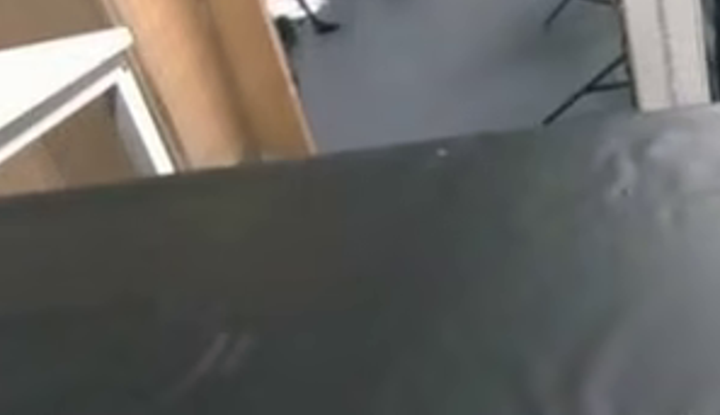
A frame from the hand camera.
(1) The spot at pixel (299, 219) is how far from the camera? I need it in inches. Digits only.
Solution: 22.1
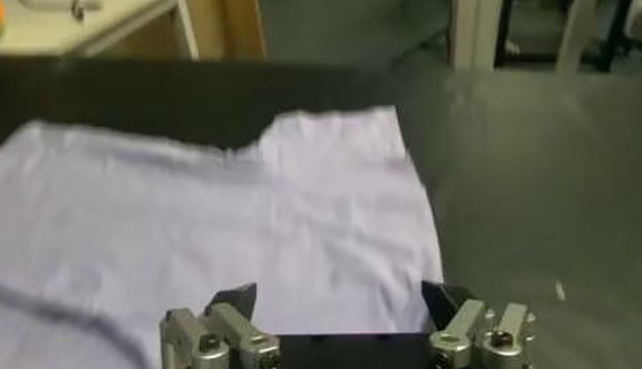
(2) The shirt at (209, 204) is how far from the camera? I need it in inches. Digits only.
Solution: 17.5
